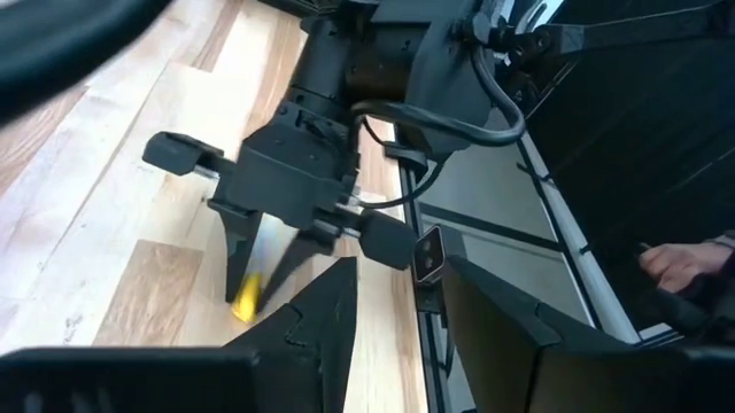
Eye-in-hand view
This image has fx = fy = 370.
* **the point at 393,116 or the point at 345,328 farther away:** the point at 393,116
* **the point at 505,171 distance to camera:** 2302 millimeters
* **the point at 62,186 depth (from camera):** 270 millimeters
* **farther from camera (the point at 222,47 vs the point at 586,16):** the point at 586,16
* **3D dist the point at 62,186 to the point at 586,16:** 2634 millimeters
* **the point at 140,85 depth (from camera):** 360 millimeters
